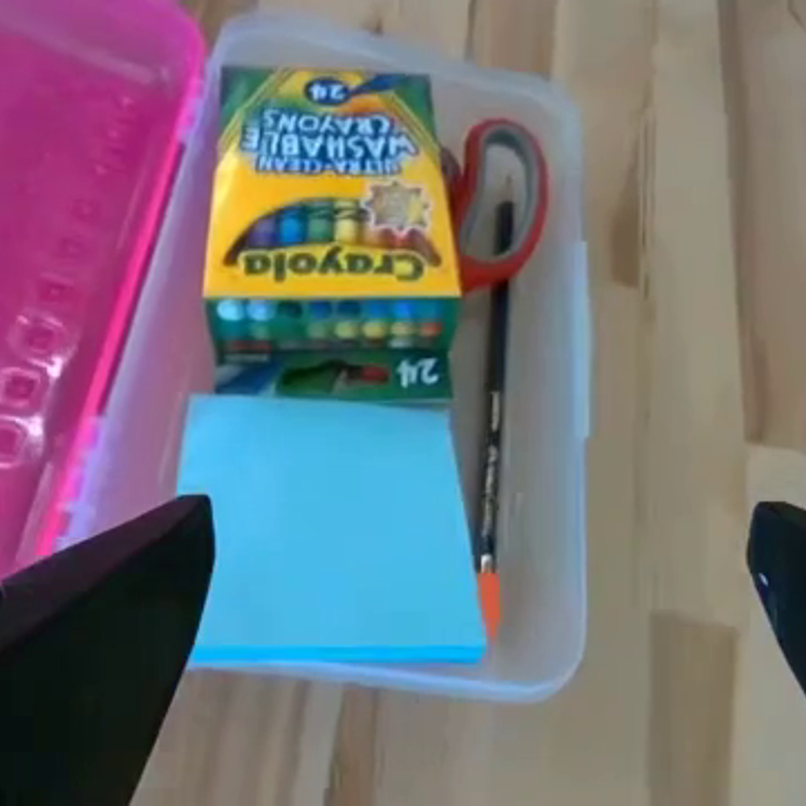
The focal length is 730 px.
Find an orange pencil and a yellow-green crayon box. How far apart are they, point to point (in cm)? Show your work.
Orange pencil: pixel (489, 457), depth ≈ 23.8 cm
Yellow-green crayon box: pixel (332, 225), depth ≈ 20.7 cm
Offset across the image ≈ 8.3 cm
Depth offset = 23.8 - 20.7 = 3.1 cm
Straight-line distance = sqrt(offset across the image^2 + depth offset^2) = sqrt(8.3^2 + 3.1^2) = 8.9 cm
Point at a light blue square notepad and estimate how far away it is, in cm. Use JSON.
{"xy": [321, 527], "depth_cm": 18.6}
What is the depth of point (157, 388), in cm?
21.8
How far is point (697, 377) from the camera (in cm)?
27.6
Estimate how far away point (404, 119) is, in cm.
23.3
